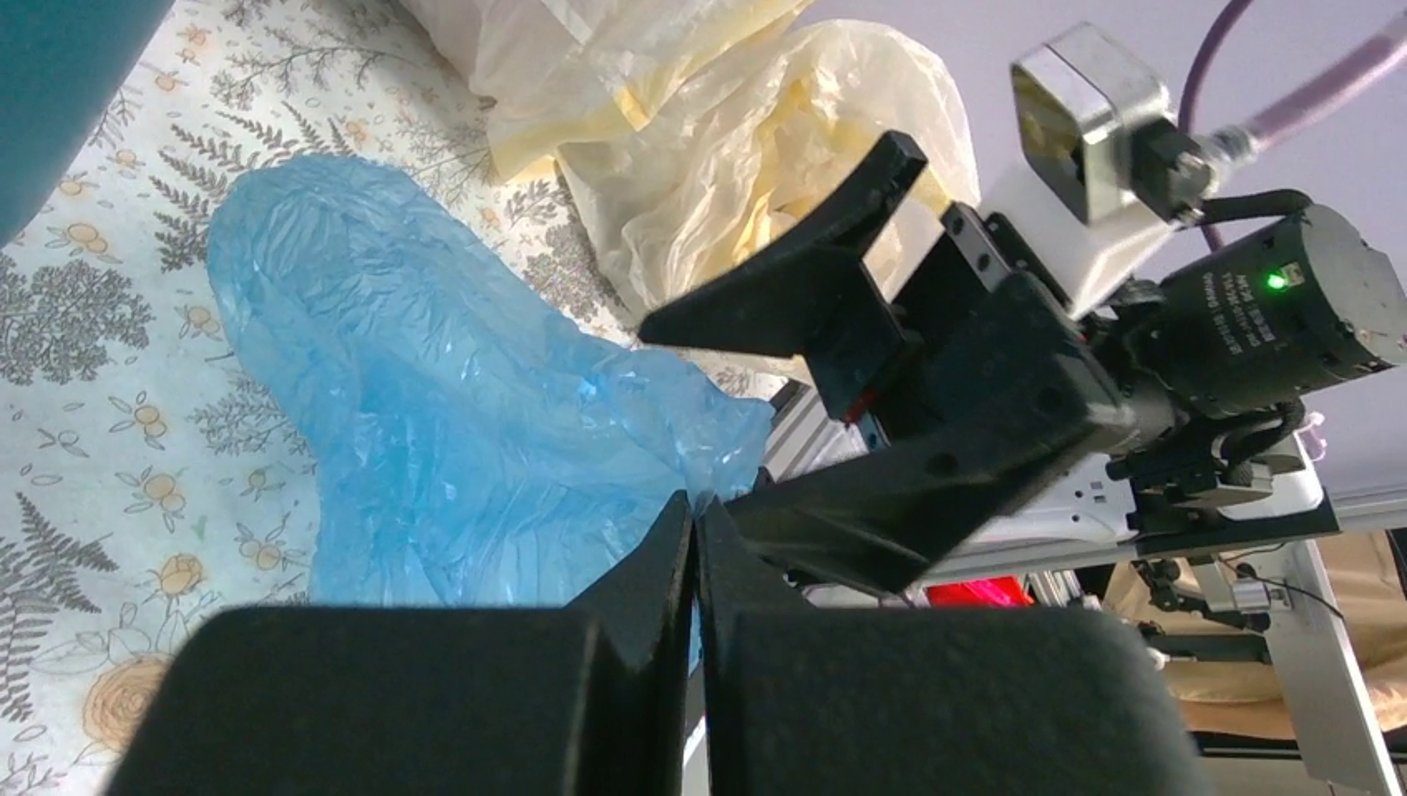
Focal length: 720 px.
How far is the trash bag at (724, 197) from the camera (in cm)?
58.4
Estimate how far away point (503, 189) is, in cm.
57.5
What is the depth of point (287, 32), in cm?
46.6
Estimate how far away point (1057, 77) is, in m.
0.195
